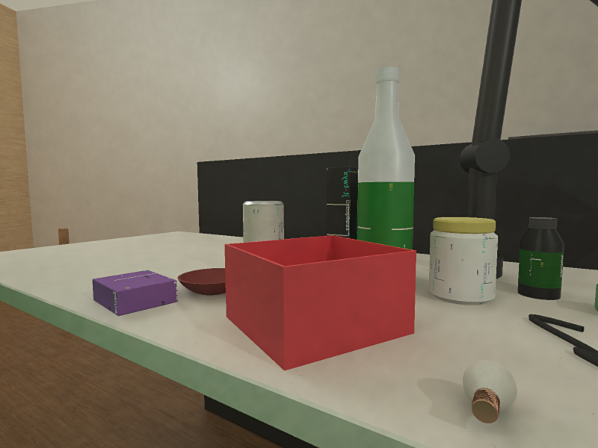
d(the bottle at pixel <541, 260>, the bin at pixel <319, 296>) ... 331 mm.
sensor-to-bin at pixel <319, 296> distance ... 288 mm.
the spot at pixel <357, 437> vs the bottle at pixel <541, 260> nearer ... The spot at pixel <357, 437>.
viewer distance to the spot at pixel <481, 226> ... 421 mm.
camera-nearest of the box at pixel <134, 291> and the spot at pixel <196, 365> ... The spot at pixel <196, 365>.
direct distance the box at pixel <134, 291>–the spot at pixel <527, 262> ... 487 mm.
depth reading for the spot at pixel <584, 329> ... 350 mm.
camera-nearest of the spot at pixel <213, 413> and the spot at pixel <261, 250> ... The spot at pixel <261, 250>.
